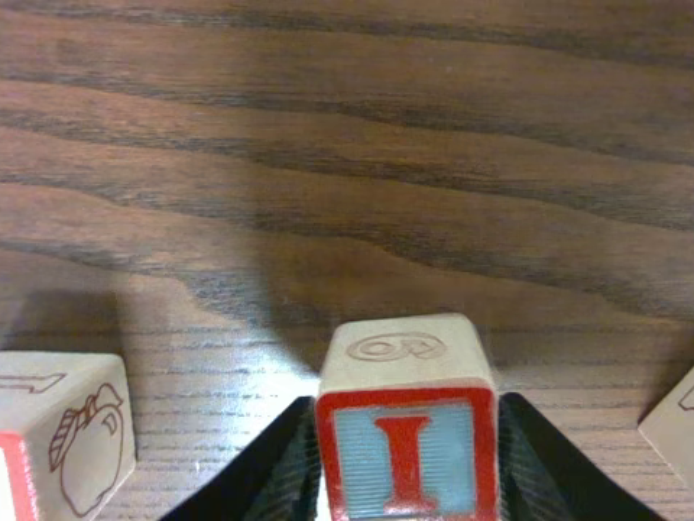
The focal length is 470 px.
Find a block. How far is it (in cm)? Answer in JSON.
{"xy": [408, 395], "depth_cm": 7.6}
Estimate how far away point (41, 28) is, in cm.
9.0
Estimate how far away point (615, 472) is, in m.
0.116
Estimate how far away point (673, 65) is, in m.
0.094
